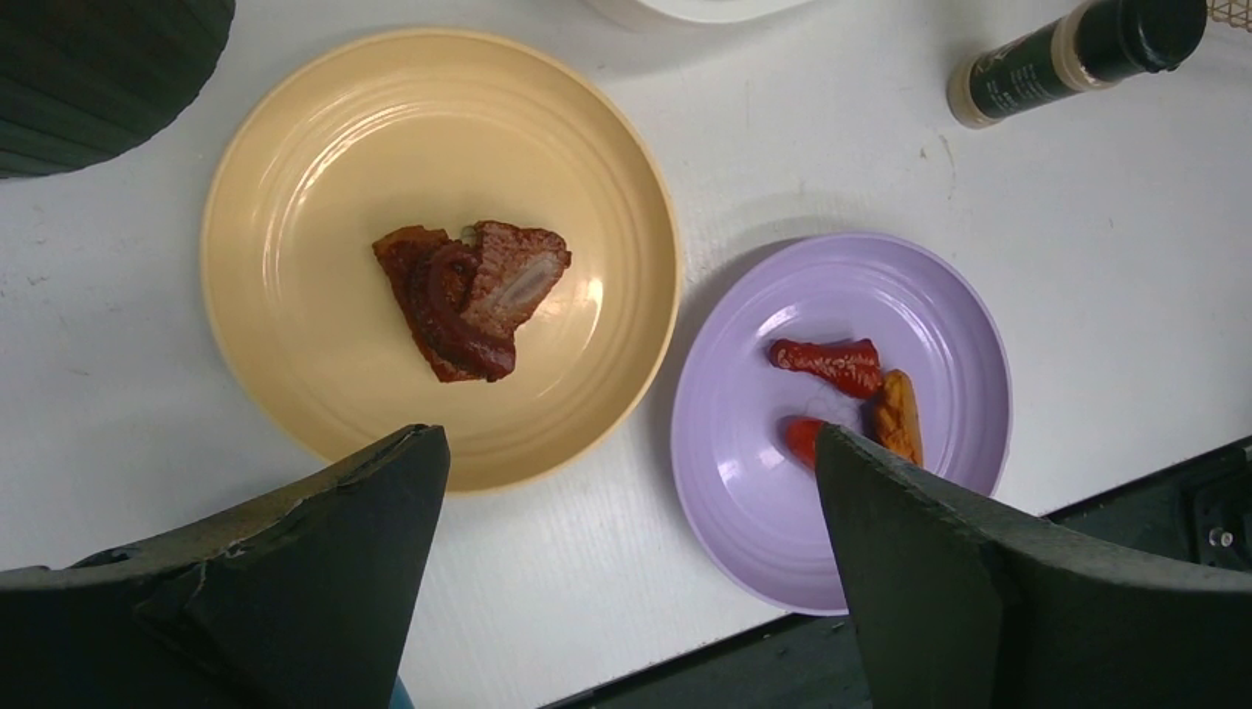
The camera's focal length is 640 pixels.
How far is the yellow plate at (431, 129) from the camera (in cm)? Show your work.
Actual size ~ 19.9 cm
Edges: (208, 197), (675, 314)
Size in pixels = sqrt((675 - 208)**2 + (314 - 197)**2) = 481 px
Depth = focal length * actual size / size in pixels = 640 * 19.9 / 481 = 26.5 cm
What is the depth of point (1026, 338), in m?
0.384
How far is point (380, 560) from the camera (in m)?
0.112
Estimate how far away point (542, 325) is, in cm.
30.8
